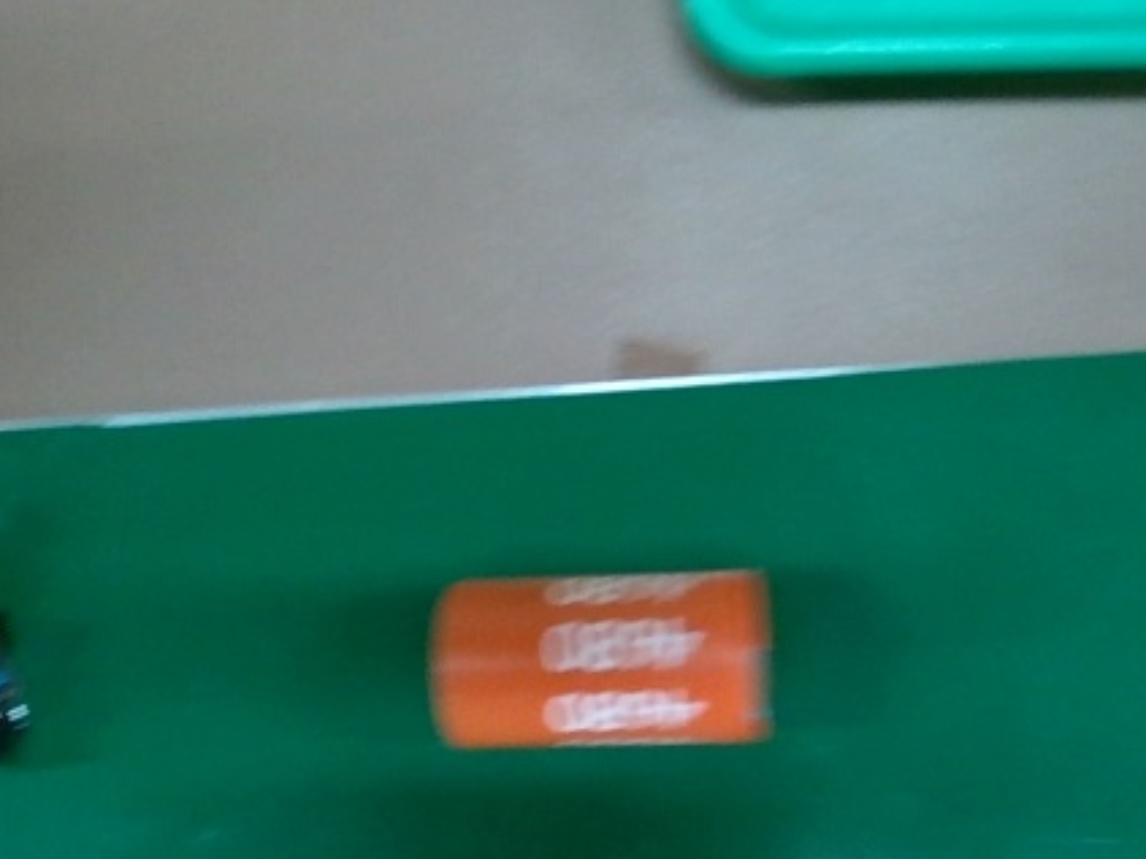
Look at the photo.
width of the orange cylinder: 41 millimetres
the orange cylinder overall length: 83 millimetres
the orange cylinder range from camera: 256 millimetres
